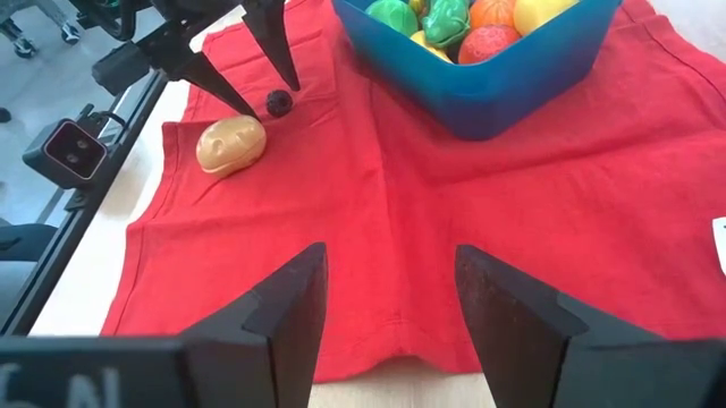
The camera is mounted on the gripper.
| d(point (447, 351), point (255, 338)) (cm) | 13.6 |
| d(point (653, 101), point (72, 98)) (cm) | 343.9 |
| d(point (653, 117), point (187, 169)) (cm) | 34.1 |
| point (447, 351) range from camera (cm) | 16.9 |
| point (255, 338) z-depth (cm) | 5.6 |
